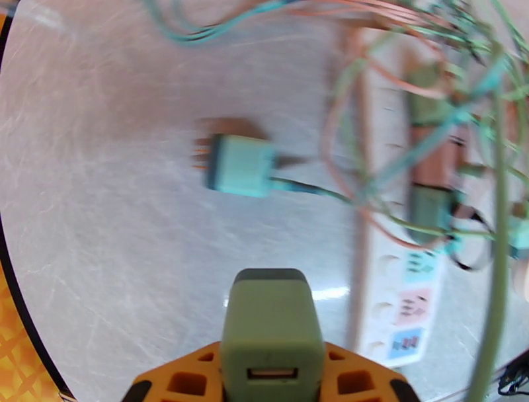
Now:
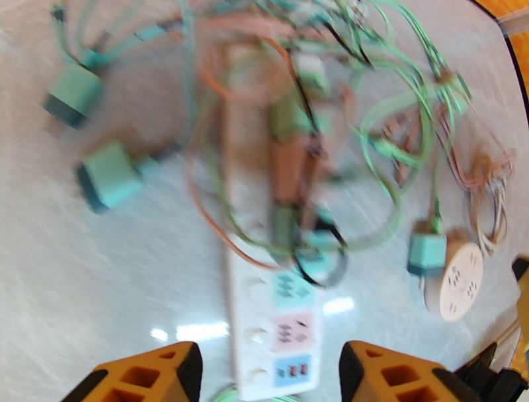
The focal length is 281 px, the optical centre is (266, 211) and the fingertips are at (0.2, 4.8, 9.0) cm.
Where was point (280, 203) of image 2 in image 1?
[422, 187]
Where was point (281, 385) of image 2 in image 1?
[394, 356]
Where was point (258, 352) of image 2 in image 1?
[381, 325]
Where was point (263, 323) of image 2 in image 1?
[391, 298]
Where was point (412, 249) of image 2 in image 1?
[509, 231]
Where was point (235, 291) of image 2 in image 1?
[371, 268]
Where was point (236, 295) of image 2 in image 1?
[371, 271]
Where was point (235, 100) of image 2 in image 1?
[377, 80]
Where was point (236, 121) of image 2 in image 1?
[376, 101]
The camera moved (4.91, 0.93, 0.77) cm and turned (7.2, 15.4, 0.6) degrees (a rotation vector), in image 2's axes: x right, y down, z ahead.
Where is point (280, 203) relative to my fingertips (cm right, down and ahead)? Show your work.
Match in image 1: (422, 187)
Lens distortion: too large to triangulate
Depth by eye ≈ 18.6 cm
Right of the camera = (x - centre x) * depth / focal length = (280 - 266) * 18.6 / 281 = 0.9 cm
Down from the camera = (y - centre y) * depth / focal length = (203 - 211) * 18.6 / 281 = -0.5 cm
Offset = (right, down, depth) - fingertips = (0.9, -0.5, 18.6) - (0.2, 4.8, 9.0) = (0.7, -5.3, 9.6) cm
Between the fingers? no
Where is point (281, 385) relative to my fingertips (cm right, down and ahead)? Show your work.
Match in image 1: (394, 356)
Lens distortion: too large to triangulate
Depth by eye ≈ 21.4 cm
Right of the camera ≈ 1.3 cm
Down from the camera ≈ 15.5 cm
Offset = (right, down, depth) - fingertips = (1.3, 15.5, 21.4) - (0.2, 4.8, 9.0) = (1.1, 10.7, 12.4) cm
Between the fingers? no
